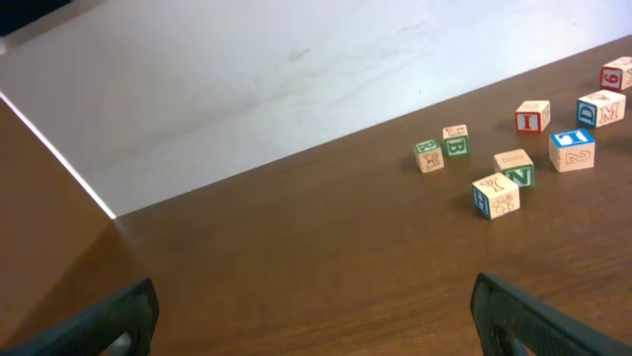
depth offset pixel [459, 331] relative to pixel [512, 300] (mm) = 164
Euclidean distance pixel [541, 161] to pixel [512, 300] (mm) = 358
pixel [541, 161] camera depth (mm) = 363
